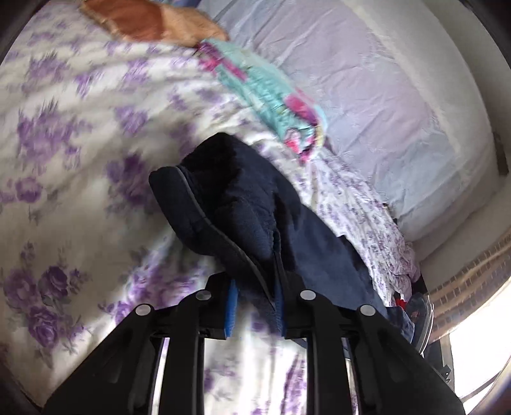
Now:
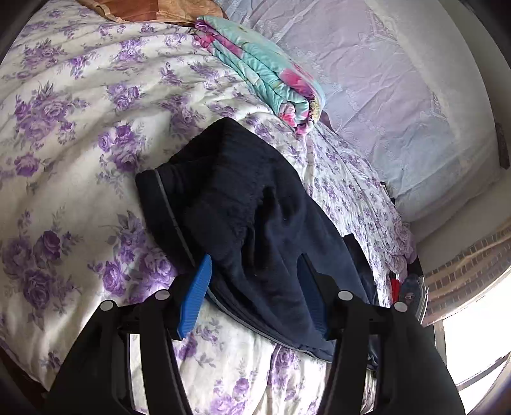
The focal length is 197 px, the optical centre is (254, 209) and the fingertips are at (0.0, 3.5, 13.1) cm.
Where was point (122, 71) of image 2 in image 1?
[129, 93]
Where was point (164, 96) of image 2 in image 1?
[171, 123]
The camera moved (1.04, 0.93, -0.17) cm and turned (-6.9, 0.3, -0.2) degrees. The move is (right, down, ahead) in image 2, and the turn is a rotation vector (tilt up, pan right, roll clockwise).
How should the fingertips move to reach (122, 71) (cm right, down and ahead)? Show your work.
Same point in image 1: (129, 93)
Lens distortion: too large to triangulate
Depth by eye ≈ 14.5 cm
Right of the camera ≈ -15.2 cm
Down from the camera ≈ -16.0 cm
Offset = (right, down, depth) - fingertips = (-15.2, -16.0, 14.5) - (0.0, 3.5, 13.1) = (-15.2, -19.5, 1.4) cm
If I closed now, would that point be between the fingertips? no
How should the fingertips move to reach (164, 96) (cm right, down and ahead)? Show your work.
Same point in image 1: (171, 123)
Lens distortion: too large to triangulate
Depth by eye ≈ 18.3 cm
Right of the camera ≈ -10.4 cm
Down from the camera ≈ -13.1 cm
Offset = (right, down, depth) - fingertips = (-10.4, -13.1, 18.3) - (0.0, 3.5, 13.1) = (-10.4, -16.6, 5.2) cm
If I closed now, would that point be between the fingertips? no
